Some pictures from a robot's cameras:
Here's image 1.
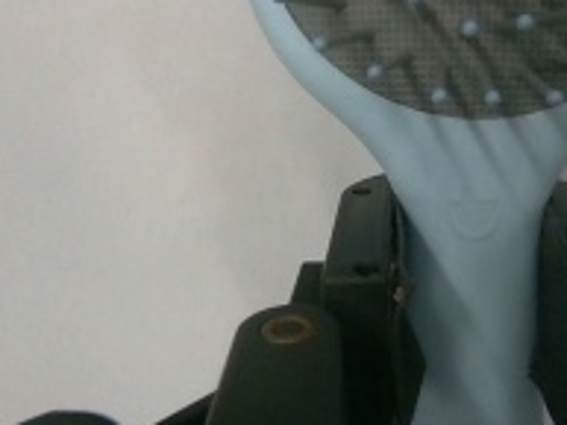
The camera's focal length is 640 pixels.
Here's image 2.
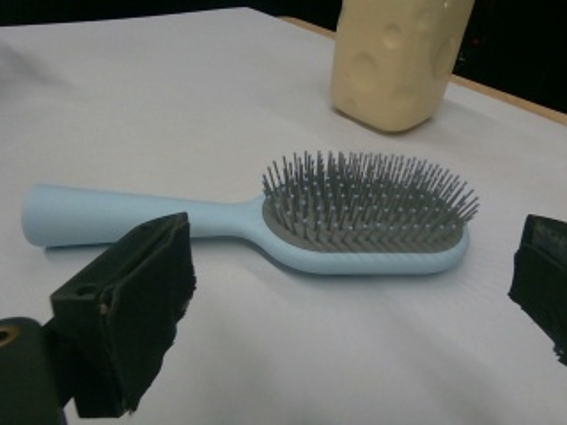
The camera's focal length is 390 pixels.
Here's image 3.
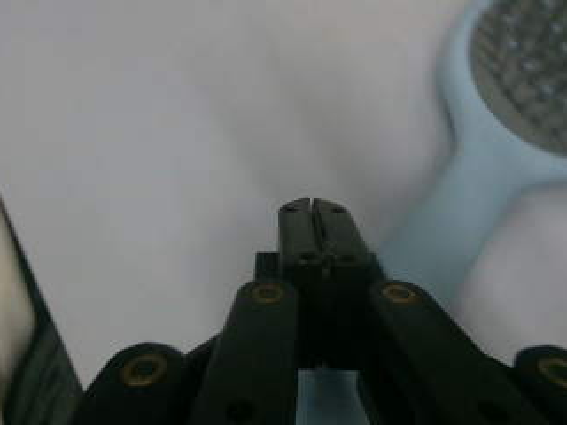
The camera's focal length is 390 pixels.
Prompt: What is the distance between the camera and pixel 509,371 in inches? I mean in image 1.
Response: Pixel 509,371 sits 3 inches from the camera.

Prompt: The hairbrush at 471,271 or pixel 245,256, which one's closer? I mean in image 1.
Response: Looking at pixel 245,256 and the hairbrush at 471,271, the camera sits closer to the hairbrush at 471,271.

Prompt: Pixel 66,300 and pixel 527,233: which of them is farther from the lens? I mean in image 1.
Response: Ranking pixel 66,300 and pixel 527,233 by depth, the farther comes out as pixel 66,300.

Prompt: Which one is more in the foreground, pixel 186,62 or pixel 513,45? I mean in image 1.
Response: Of pixel 186,62 and pixel 513,45, the one in front from the camera's view is pixel 513,45.

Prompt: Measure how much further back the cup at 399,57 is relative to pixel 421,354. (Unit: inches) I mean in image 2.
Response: Relative to pixel 421,354, the cup at 399,57 is further back by 4 inches.

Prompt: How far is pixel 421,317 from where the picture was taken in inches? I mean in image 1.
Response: The camera sees pixel 421,317 at a depth of 3 inches.

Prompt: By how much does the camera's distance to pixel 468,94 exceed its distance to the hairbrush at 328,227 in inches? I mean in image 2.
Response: The depth offset of pixel 468,94 relative to the hairbrush at 328,227 is 9 inches.

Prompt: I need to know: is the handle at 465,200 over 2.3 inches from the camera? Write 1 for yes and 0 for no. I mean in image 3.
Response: 1

